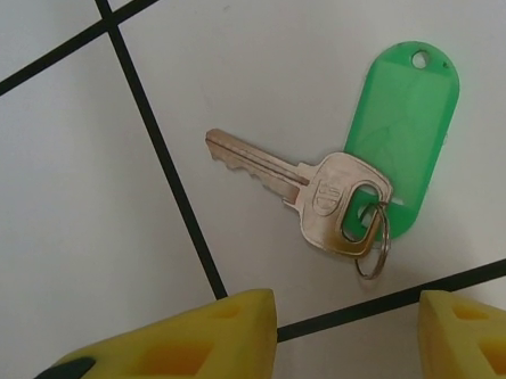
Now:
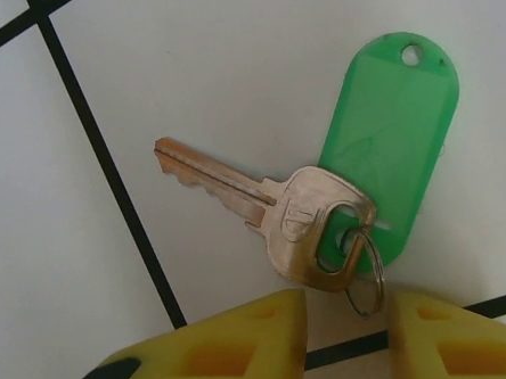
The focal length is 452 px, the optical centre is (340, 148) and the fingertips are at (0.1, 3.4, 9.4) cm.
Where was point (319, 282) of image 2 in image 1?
[345, 250]
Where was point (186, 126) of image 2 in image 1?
[232, 119]
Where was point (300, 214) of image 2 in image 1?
[329, 192]
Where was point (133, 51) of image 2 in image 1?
[189, 56]
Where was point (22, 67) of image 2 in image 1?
[93, 68]
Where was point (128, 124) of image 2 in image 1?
[182, 118]
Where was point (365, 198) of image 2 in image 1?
[383, 178]
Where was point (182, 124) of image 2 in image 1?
[229, 117]
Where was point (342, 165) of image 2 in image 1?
[364, 151]
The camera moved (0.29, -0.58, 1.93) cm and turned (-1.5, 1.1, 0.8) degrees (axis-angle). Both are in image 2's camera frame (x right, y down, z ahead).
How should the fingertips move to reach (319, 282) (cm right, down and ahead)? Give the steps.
Same point in image 1: (345, 250)
Lens distortion: small
With the camera's turn undone = (345, 250) rotated by (1.5, -1.1, -0.8) degrees = (338, 238)
Shift in y = 238 - 282 = -44 px
Pixels from centre = 238 - 148 = 90 px
Depth = (focal length * move down - pixels from centre * move ahead) / shift = (452 * (-0.58) - 90 * 1.93) / (-44) = (-262.16 - 173.7) / (-44) = -435.86 / (-44) = 9.9 cm
Right of the camera = (x - centre x) * depth / focal length = (319 - 340) * 9.9 / 452 = -0.5 cm
Down from the camera = (y - centre y) * depth / focal length = (282 - 148) * 9.9 / 452 = 2.9 cm
From the fingertips = (right, down, depth) - fingertips = (-0.5, 2.9, 9.9) - (0.1, 3.4, 9.4) = (-0.6, -0.5, 0.5) cm
Between the fingers? maybe
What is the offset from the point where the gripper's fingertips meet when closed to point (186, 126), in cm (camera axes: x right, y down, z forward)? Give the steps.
Same point in image 1: (232, 119)
Lens distortion: small
With the camera's turn undone = (232, 119) rotated by (1.5, -1.1, -0.8) degrees = (222, 109)
Shift in x = 222 - 186 = 36 px
Pixels from centre = 222 - 340 = -118 px
Depth = (focal length * move right - pixels from centre * move ahead) / shift = (452 * 0.29 - (-118) * 1.93) / 36 = (131.08 - (-227.74)) / 36 = 358.82 / 36 = 10.0 cm
Right of the camera = (x - centre x) * depth / focal length = (186 - 340) * 10.0 / 452 = -3.4 cm
Down from the camera = (y - centre y) * depth / focal length = (126 - 148) * 10.0 / 452 = -0.5 cm
From the fingertips = (right, down, depth) - fingertips = (-3.4, -0.5, 10.0) - (0.1, 3.4, 9.4) = (-3.5, -3.9, 0.6) cm
Between the fingers? no
